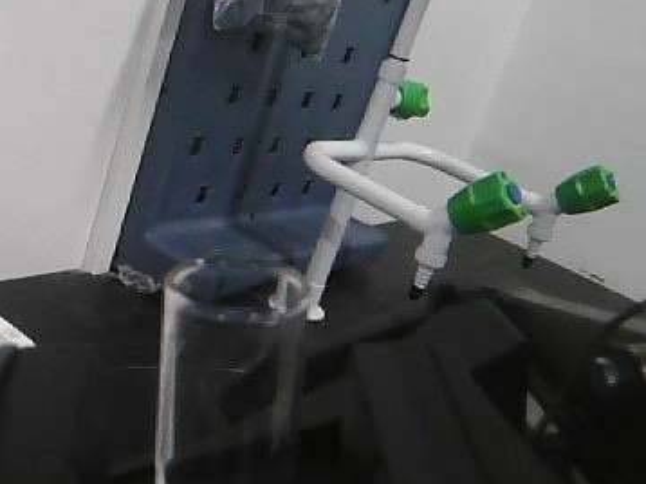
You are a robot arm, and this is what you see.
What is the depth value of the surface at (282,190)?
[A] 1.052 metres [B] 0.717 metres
[A]
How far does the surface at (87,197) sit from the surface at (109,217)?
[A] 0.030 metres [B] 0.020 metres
[A]
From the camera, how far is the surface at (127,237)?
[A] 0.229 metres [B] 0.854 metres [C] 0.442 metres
[B]
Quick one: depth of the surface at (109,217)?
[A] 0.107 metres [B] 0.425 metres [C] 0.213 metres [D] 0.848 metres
[D]
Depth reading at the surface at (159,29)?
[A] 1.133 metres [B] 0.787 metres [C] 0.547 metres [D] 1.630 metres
[B]
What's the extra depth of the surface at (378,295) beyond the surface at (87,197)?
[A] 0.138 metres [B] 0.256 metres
[B]
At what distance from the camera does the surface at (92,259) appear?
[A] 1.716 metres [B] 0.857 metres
[B]
